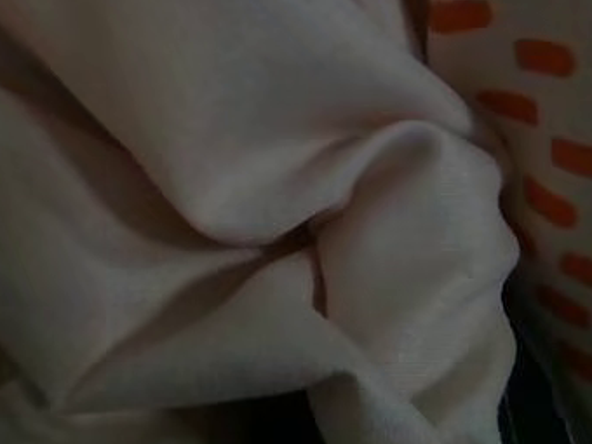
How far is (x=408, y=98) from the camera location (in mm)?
68

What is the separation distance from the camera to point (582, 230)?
2.82 inches

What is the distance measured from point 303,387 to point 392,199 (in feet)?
0.063

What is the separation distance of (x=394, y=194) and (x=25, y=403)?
0.138 ft

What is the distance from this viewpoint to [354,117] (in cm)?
6.8

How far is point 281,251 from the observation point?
2.77 inches

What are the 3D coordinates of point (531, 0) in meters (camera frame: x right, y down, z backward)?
(0.023, -0.021, -0.066)

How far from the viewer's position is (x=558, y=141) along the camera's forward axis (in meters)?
0.070

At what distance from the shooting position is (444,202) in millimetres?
67

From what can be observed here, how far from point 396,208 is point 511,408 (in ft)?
0.073

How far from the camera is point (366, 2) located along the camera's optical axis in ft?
0.232

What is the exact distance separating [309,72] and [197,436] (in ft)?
0.122

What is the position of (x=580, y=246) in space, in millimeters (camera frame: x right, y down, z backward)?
(29, 3, -72)

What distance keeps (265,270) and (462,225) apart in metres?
0.019

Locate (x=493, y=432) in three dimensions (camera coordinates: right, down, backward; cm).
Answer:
(1.8, 1.9, -6.5)

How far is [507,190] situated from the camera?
0.076 meters

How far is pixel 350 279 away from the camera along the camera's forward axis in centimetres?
6.8
